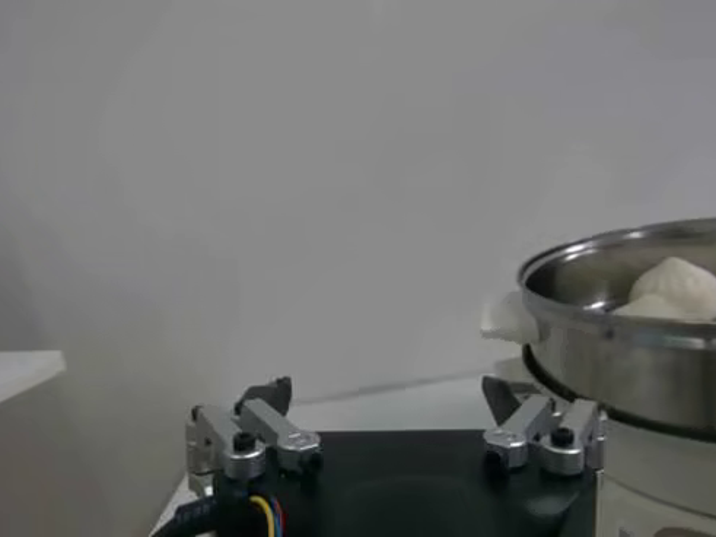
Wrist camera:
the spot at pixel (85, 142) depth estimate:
67.2 centimeters
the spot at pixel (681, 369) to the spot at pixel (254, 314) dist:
56.1 centimeters
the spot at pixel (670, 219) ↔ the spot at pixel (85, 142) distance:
83.1 centimeters
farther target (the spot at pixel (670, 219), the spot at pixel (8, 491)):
the spot at pixel (8, 491)
